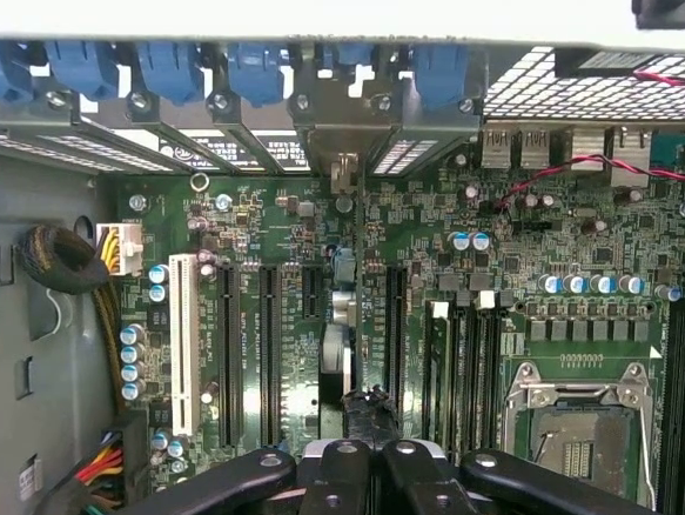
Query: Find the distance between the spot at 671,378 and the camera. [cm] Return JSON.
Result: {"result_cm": 23.2}
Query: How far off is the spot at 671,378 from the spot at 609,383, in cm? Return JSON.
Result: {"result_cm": 3.3}
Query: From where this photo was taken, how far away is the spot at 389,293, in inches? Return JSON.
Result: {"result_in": 8.9}
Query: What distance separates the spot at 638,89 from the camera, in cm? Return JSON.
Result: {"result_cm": 14.8}
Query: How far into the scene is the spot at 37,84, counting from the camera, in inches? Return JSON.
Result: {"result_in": 4.4}
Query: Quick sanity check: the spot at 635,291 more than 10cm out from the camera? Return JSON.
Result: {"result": true}
